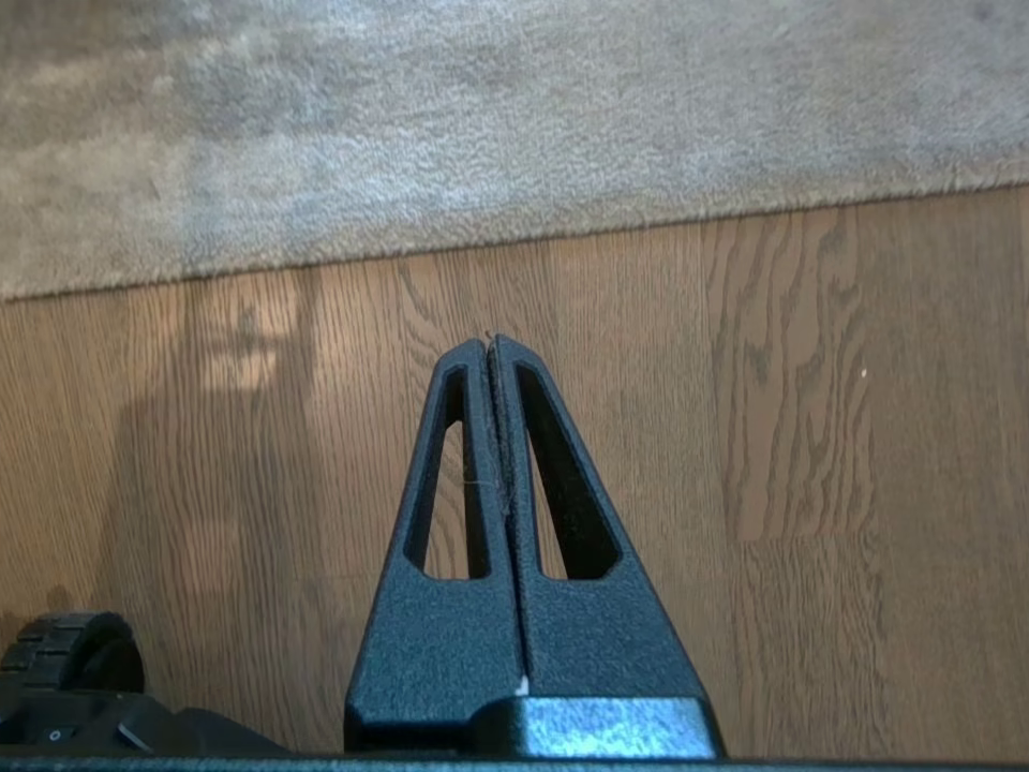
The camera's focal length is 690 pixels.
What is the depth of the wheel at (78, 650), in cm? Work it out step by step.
Real size ≈ 10.5 cm
Endpoints: (8, 648), (139, 653)
Size in the image = √((139 − 8)² + (653 − 648)²) = 131 px
Distance from the camera = focal length × real size ÷ size in the image = 690 × 10.5 ÷ 131 = 55.3 cm
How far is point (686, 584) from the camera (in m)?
0.578
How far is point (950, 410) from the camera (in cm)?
56.6
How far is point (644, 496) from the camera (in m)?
0.577
